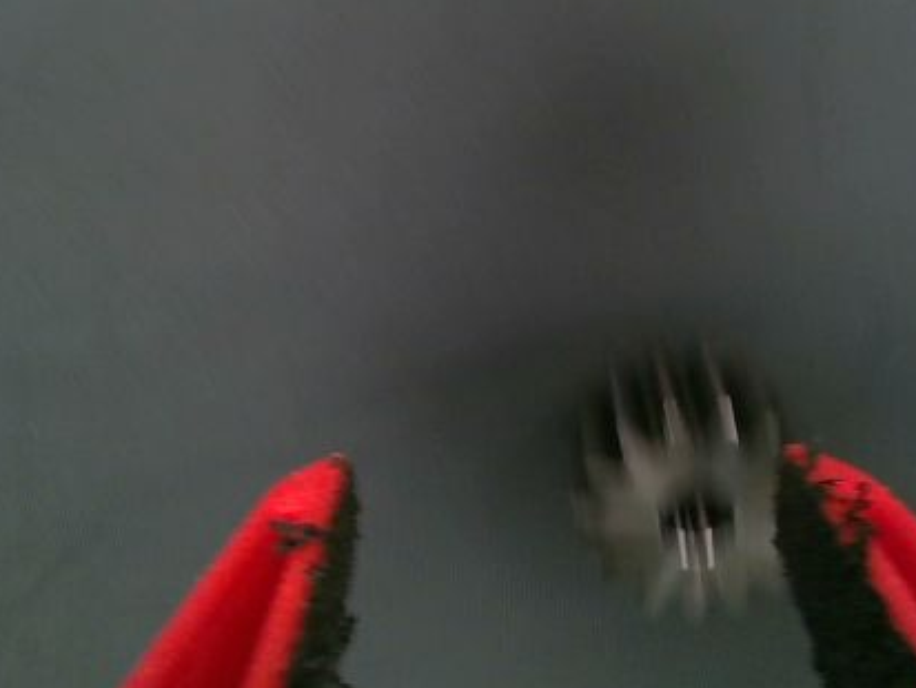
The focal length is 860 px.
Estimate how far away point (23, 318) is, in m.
0.192
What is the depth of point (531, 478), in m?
0.205
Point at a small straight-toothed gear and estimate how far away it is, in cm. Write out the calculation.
Location: (682, 440)
Edges: (677, 360), (677, 598)
Size in pixels = 598 - 360 = 238 px
True size ~ 5.0 cm
Distance = focal length * true size / size in pixels = 860 * 5.0 / 238 = 18.1 cm
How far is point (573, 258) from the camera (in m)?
0.181
